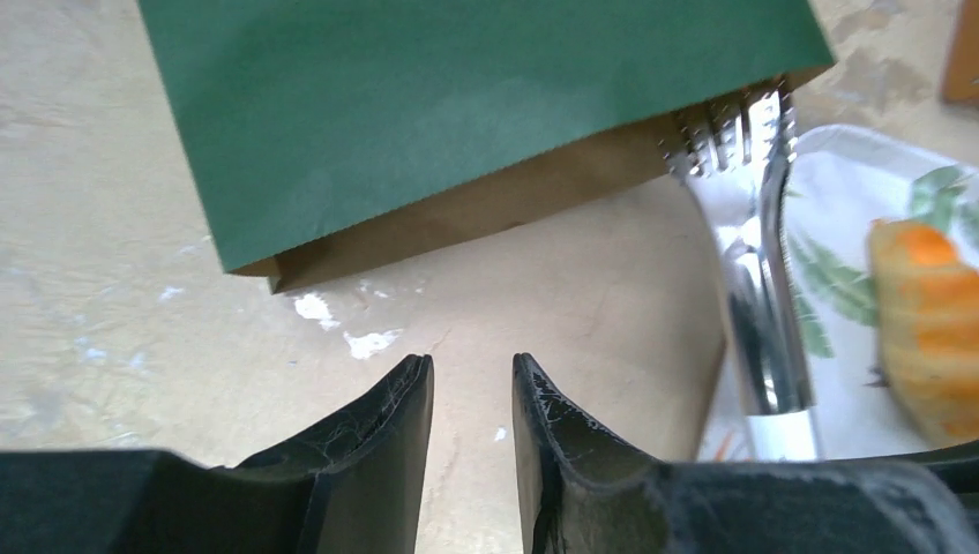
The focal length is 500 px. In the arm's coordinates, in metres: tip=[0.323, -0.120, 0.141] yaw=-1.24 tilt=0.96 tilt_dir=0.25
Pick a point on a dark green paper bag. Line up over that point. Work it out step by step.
Dark green paper bag: pixel (398, 126)
Where the gripper would land: (455, 351)
Error right in the image ≈ -0.026 m
Error up in the image ≈ 0.080 m
Image right, in the arm's axes = (cos(yaw), sin(yaw)) = (cos(-1.24), sin(-1.24)) = (0.325, -0.946)
Image up, in the arm's axes = (-sin(yaw), cos(yaw)) = (0.946, 0.325)
Move = error right · image right + error up · image up = -0.026 · (0.325, -0.946) + 0.080 · (0.946, 0.325) = (0.067, 0.051) m
Goal = tip + move = (0.323, -0.120) + (0.067, 0.051) = (0.390, -0.069) m
Distance to move = √(0.067² + 0.051²) = 0.084 m
Already lined up (within 0.02 m)? 0.084 ≥ 0.02, so no
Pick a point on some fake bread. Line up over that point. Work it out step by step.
Fake bread: pixel (926, 282)
Where the gripper would land: (455, 351)
Error right in the image ≈ 0.249 m
Error up in the image ≈ 0.038 m
Image right, in the arm's axes = (cos(yaw), sin(yaw)) = (cos(-1.24), sin(-1.24)) = (0.325, -0.946)
Image up, in the arm's axes = (-sin(yaw), cos(yaw)) = (0.946, 0.325)
Move = error right · image right + error up · image up = 0.249 · (0.325, -0.946) + 0.038 · (0.946, 0.325) = (0.117, -0.223) m
Goal = tip + move = (0.323, -0.120) + (0.117, -0.223) = (0.440, -0.343) m
Distance to move = √(0.117² + (-0.223)²) = 0.252 m
Already lined up (within 0.02 m)? 0.252 ≥ 0.02, so no
